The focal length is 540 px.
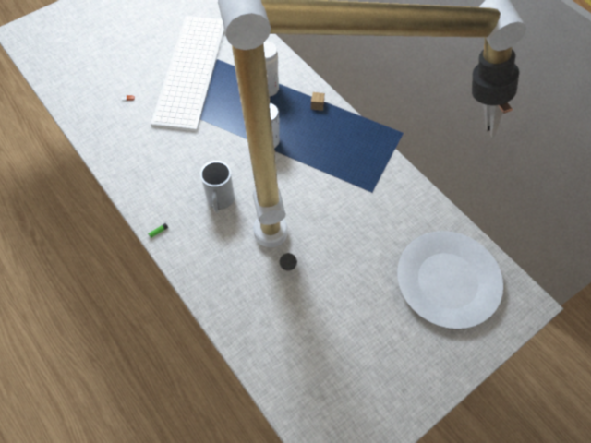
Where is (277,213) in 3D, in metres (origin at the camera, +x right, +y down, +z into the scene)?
(-0.040, -0.017, 1.204)

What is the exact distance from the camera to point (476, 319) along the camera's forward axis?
4.047ft

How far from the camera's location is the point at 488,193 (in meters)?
1.817

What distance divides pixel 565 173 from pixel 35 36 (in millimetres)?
1615

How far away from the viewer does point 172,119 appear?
1.501 metres

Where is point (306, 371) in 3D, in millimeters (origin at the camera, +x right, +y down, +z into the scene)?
(23, 330, 1191)

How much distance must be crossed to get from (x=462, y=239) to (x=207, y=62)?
0.888 m

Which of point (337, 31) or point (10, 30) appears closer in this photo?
point (337, 31)

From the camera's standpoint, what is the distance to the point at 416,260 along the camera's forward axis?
4.306 feet

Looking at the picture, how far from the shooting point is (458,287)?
1286 mm

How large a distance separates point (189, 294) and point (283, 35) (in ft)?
4.928

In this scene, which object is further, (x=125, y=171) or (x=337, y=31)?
(x=125, y=171)

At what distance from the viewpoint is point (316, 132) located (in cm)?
150.5

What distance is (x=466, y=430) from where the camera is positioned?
5.843 ft

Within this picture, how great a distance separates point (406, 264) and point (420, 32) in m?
0.594

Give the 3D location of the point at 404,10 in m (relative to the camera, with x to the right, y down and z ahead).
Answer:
(0.168, -0.327, 0.841)

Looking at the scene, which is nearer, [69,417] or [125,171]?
[125,171]

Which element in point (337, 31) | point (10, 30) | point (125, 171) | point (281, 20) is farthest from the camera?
point (10, 30)

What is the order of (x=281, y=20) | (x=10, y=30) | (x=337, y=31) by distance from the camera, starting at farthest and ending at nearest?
(x=10, y=30), (x=337, y=31), (x=281, y=20)

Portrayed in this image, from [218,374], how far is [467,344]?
3.096 feet

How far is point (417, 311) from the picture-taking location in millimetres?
1239

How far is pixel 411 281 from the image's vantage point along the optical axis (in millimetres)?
1284

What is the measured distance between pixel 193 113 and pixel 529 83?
906mm
